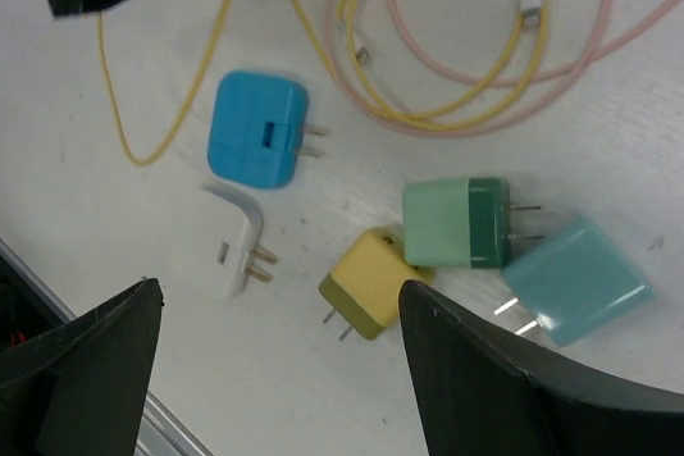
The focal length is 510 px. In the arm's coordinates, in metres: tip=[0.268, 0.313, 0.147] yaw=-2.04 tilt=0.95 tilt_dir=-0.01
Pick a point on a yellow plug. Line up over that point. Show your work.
Yellow plug: pixel (360, 287)
Where the gripper would land: (402, 256)
Gap right in the picture ≈ -0.022 m
Gap up in the picture ≈ -0.017 m
Picture right, in the arm's axes = (cos(yaw), sin(yaw)) = (cos(-2.04), sin(-2.04)) = (-0.452, -0.892)
Picture up, in the arm's axes = (-sin(yaw), cos(yaw)) = (0.892, -0.452)
Move = gap right · picture right + gap up · picture up = -0.022 · (-0.452, -0.892) + (-0.017) · (0.892, -0.452) = (-0.005, 0.027) m
New position = tip + move = (0.268, 0.313) + (-0.005, 0.027) = (0.263, 0.340) m
Length of the move = √((-0.005)² + 0.027²) = 0.027 m
Already lined up (within 0.02 m)? 0.027 ≥ 0.02, so no
